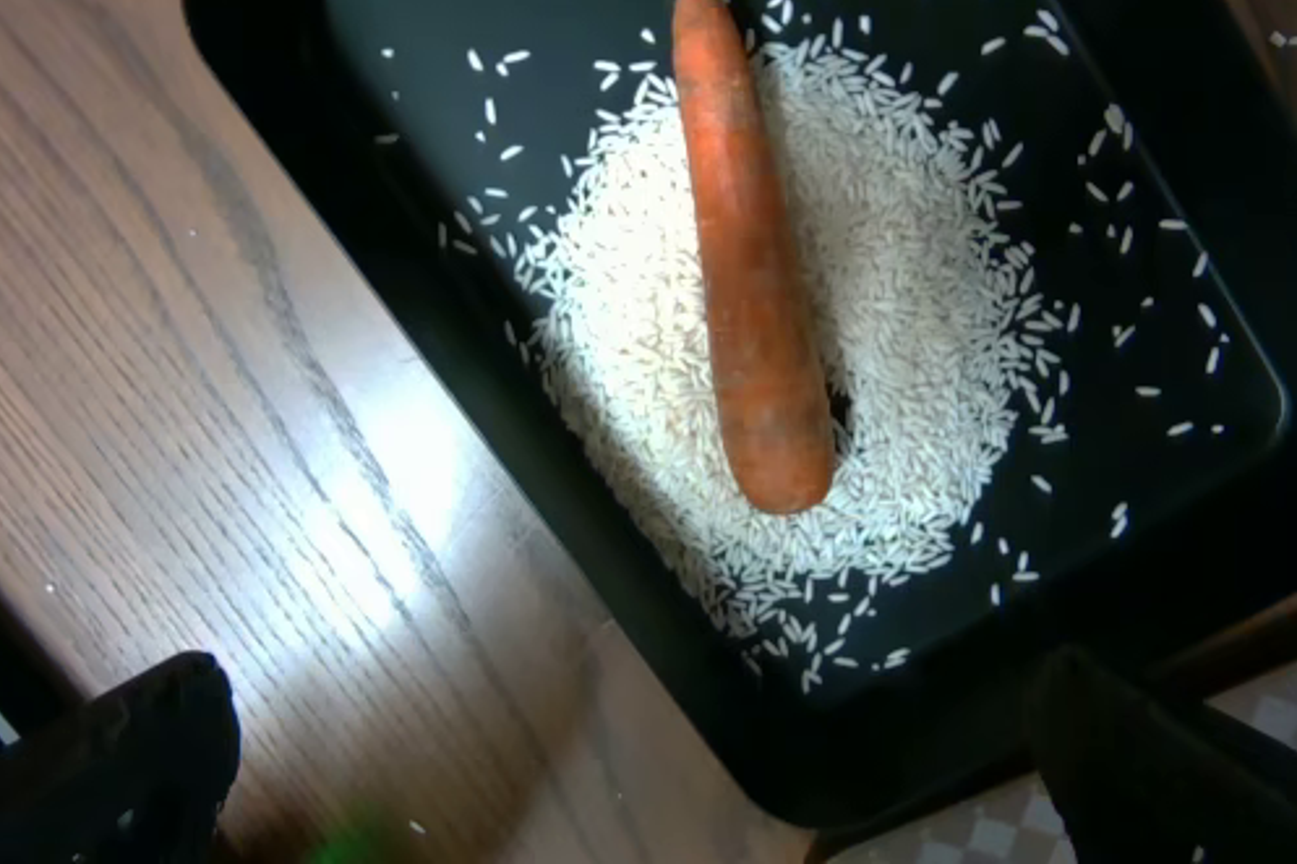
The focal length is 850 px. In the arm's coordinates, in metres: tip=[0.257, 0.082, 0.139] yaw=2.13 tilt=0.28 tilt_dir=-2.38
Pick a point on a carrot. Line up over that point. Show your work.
Carrot: pixel (765, 366)
Where the gripper would land: (650, 420)
Error right in the picture ≈ 0.029 m
Error up in the picture ≈ 0.020 m
Picture right, in the arm's axes = (cos(yaw), sin(yaw)) = (cos(2.13), sin(2.13)) = (-0.531, 0.848)
Picture up, in the arm's axes = (-sin(yaw), cos(yaw)) = (-0.848, -0.531)
Move = error right * picture right + error up * picture up = 0.029 * (-0.531, 0.848) + 0.020 * (-0.848, -0.531) = (-0.032, 0.014) m
Goal = tip + move = (0.257, 0.082) + (-0.032, 0.014) = (0.225, 0.096) m
Length of the move = sqrt((-0.032)^2 + 0.014^2) = 0.035 m
Already lined up (within 0.02 m)? 0.035 >= 0.02, so no
